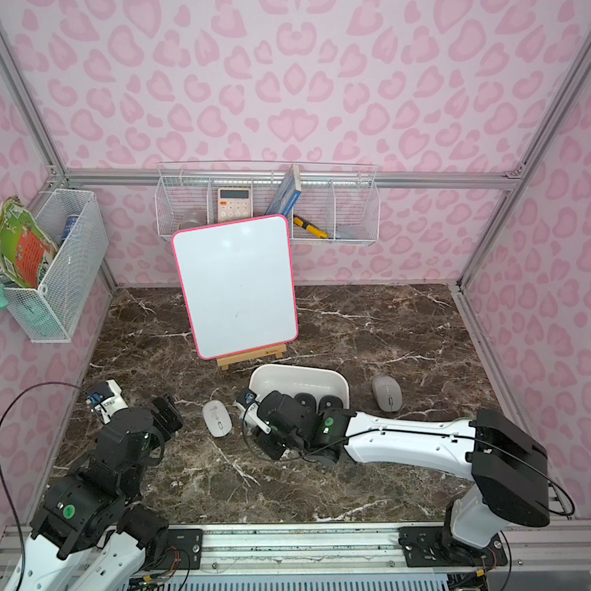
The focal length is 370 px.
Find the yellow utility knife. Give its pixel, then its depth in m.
(312, 229), 0.994 m
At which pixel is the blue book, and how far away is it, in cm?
(286, 195), 89.2 cm
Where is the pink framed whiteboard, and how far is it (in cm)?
(234, 303), 95.3 cm
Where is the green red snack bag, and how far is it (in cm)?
(24, 248), 75.6 cm
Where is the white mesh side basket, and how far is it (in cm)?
(52, 312), 74.7 cm
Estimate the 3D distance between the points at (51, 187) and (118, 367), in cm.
49.3
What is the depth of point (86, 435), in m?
0.914
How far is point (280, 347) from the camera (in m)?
1.003
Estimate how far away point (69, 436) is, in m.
0.911
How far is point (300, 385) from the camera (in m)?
0.990
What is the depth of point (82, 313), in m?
0.865
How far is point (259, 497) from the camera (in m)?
0.817
